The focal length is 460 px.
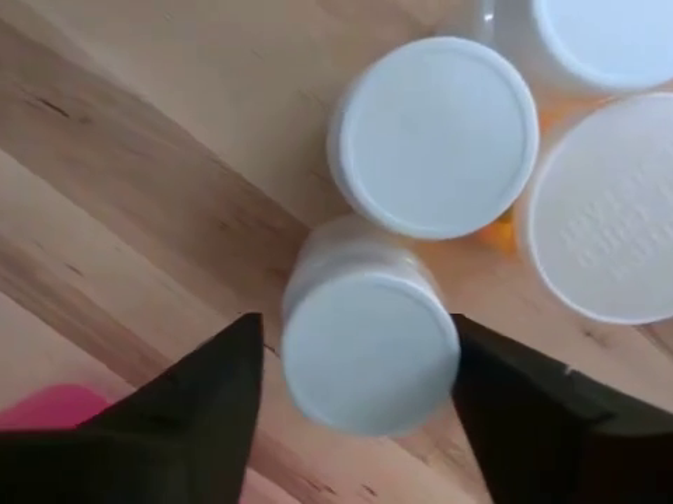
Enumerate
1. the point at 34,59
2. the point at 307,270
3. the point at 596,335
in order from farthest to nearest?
1. the point at 596,335
2. the point at 34,59
3. the point at 307,270

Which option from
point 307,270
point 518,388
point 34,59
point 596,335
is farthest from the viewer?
point 596,335

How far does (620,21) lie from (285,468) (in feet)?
0.56

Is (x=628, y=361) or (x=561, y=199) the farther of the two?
(x=628, y=361)

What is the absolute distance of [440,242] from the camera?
0.16 metres

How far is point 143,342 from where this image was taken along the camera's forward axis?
163 mm

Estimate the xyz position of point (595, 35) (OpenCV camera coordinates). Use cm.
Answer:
(4.3, -3.6, 7.8)

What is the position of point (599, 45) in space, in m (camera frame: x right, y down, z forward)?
(0.044, -0.035, 0.078)

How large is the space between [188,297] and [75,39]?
9.3 cm

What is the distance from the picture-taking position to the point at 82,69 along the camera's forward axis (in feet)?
0.47

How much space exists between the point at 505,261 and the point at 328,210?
6.3cm

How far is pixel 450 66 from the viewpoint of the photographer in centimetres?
7.8

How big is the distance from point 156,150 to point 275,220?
4.6cm

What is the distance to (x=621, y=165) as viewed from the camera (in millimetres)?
86

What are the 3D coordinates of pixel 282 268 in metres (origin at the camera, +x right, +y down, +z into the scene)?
(-0.019, 0.006, 0.158)

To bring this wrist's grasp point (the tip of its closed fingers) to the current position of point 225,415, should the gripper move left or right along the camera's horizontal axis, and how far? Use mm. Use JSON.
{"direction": "left", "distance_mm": 24}

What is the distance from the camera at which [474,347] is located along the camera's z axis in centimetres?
8.8

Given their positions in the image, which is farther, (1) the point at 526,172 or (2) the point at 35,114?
(2) the point at 35,114

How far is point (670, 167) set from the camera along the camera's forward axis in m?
0.09

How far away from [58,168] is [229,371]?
0.388 feet

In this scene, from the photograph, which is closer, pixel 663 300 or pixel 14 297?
pixel 663 300

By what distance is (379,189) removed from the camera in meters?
0.08

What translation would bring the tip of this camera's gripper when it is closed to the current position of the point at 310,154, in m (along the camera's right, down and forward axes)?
(-0.014, -0.051, 0.041)

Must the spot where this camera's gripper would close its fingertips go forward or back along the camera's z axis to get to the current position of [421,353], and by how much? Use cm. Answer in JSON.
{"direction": "back", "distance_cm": 2.1}

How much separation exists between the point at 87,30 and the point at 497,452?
164mm

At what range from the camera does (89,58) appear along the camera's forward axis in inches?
5.64

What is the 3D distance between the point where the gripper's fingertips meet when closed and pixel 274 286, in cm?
5.7
